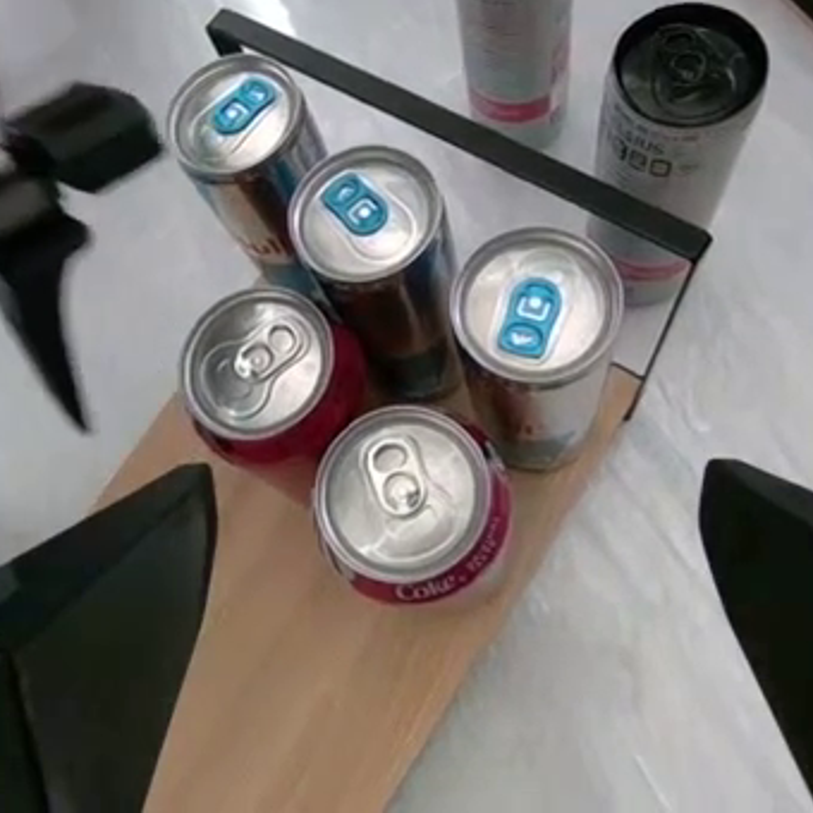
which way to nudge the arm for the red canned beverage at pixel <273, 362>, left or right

Left

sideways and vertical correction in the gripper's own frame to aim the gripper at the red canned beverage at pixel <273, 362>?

Left: 48 millimetres / down: 29 millimetres

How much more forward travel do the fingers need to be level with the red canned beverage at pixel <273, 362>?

149 millimetres

